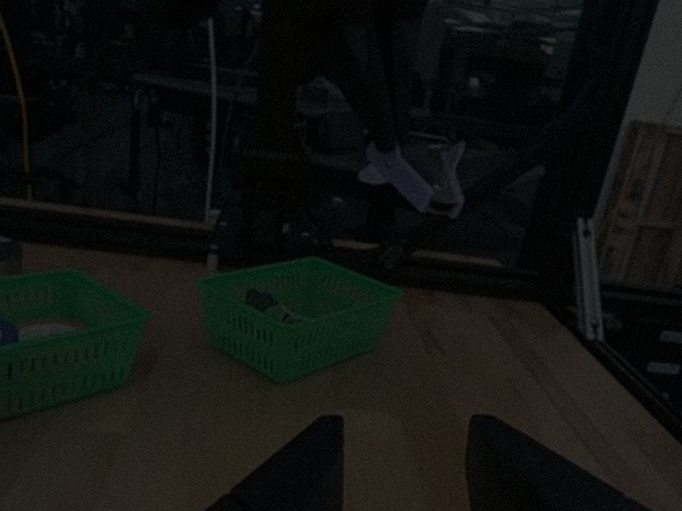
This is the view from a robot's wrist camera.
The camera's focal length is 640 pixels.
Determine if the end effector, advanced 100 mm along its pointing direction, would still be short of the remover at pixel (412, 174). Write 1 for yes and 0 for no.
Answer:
1
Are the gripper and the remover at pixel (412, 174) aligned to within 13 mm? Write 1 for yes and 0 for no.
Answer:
0
